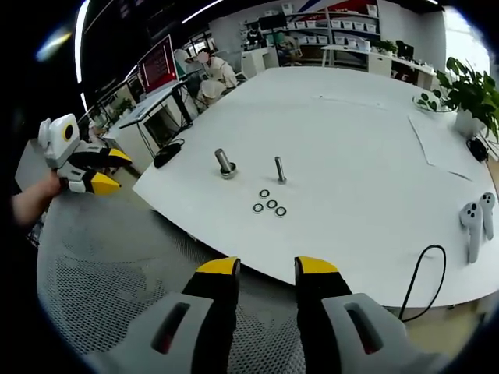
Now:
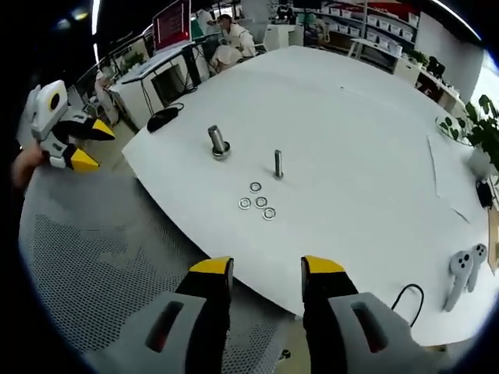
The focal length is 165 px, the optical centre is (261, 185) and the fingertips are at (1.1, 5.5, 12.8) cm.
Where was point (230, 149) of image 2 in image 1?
[236, 169]
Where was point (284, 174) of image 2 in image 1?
[287, 179]
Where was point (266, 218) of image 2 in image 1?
[279, 216]
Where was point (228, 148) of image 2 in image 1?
[234, 167]
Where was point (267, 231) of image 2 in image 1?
[282, 227]
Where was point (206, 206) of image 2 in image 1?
[223, 218]
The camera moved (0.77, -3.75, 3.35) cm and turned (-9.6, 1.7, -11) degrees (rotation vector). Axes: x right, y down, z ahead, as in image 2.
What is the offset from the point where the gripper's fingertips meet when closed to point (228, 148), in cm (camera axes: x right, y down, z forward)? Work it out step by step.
Match in image 1: (234, 167)
Lens distortion: small
With the camera's turn undone = (234, 167) rotated by (9.6, -1.7, 11) degrees = (235, 133)
Disparity in y = 133 - 148 = -15 px
Pixels from centre = 133 - 185 = -52 px
Depth = (focal length * move down - pixels from centre * move ahead) / disparity = (165 * (-3.75) - (-52) * 3.35) / (-15) = (-618.75 - (-174.2)) / (-15) = -444.55 / (-15) = 29.6 cm
Right of the camera: about -6.2 cm
Down from the camera: about -6.9 cm
From the fingertips = (right, down, depth) - fingertips = (-6.2, -6.9, 29.6) - (1.1, 5.5, 12.8) = (-7.3, -12.4, 16.8) cm
Between the fingers? no
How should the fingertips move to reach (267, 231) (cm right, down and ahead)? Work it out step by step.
Match in image 1: (282, 227)
Lens distortion: small
With the camera's turn undone = (282, 227) rotated by (9.6, -1.7, 11) degrees = (271, 201)
Disparity in y = 201 - 231 = -30 px
Pixels from centre = 201 - 185 = 16 px
Depth = (focal length * move down - pixels from centre * move ahead) / disparity = (165 * (-3.75) - 16 * 3.35) / (-30) = (-618.75 - 53.6) / (-30) = -672.35 / (-30) = 22.4 cm
Right of the camera: about 0.8 cm
Down from the camera: about 6.4 cm
From the fingertips = (right, down, depth) - fingertips = (0.8, 6.4, 22.4) - (1.1, 5.5, 12.8) = (-0.3, 0.9, 9.6) cm
Between the fingers? no
